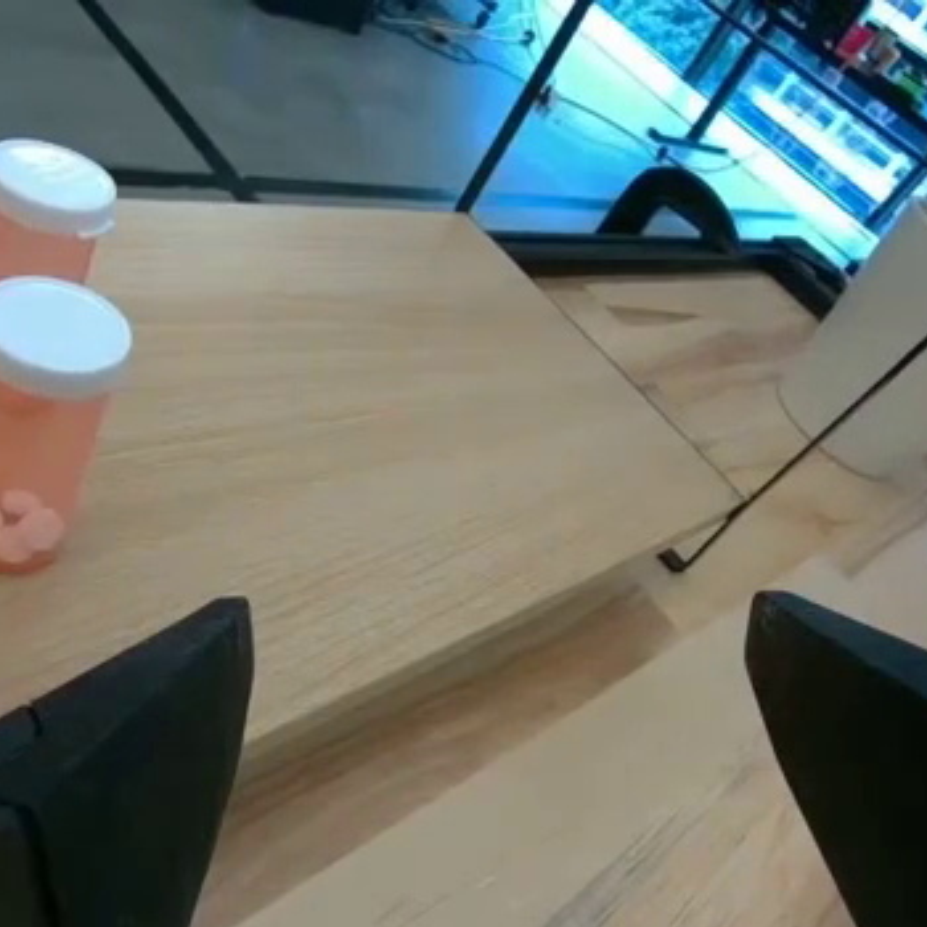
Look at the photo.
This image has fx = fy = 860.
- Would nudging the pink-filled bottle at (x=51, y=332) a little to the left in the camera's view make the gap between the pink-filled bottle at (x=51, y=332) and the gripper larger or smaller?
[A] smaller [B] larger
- [B] larger
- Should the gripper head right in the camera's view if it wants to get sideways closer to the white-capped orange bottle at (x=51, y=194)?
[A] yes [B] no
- [B] no
